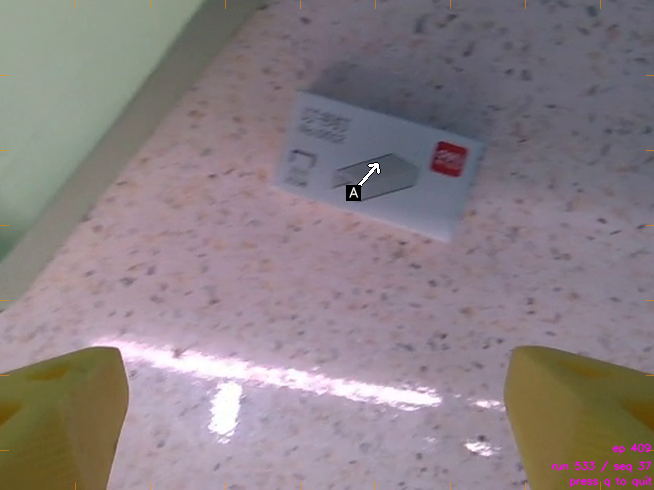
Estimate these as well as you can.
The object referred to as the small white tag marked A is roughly 5.3 centimetres long.
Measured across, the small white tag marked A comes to 2.8 centimetres.
